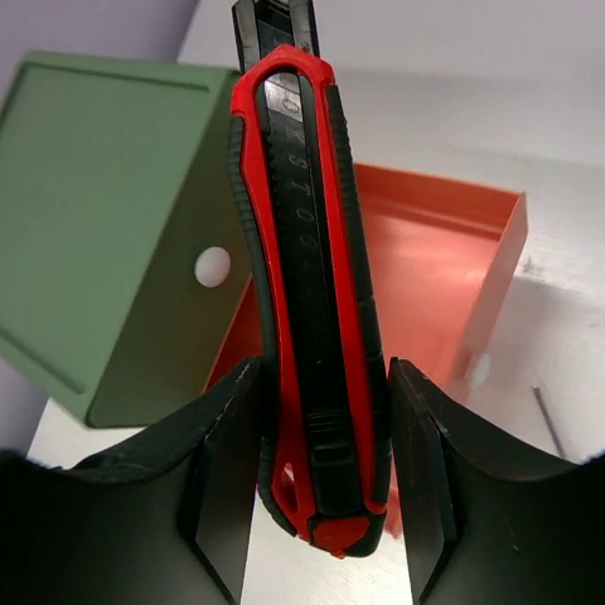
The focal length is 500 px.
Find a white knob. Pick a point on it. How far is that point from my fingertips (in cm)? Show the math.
Where the fingertips would meet: at (326, 370), depth: about 14.9 cm
White knob: at (213, 264), depth: about 25.5 cm
Ahead = object depth - fingertip depth = 25.5 - 14.9 = 10.6 cm
Right of the fingertips: about -5.8 cm
Down from the fingertips: about -3.9 cm
Straight-line distance = sqrt(ahead^2 + right^2 + down^2) = sqrt(10.6^2 + (-5.8)^2 + (-3.9)^2) = 12.7 cm
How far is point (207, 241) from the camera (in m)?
0.25
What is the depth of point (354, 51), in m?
0.48
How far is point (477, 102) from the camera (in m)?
0.41
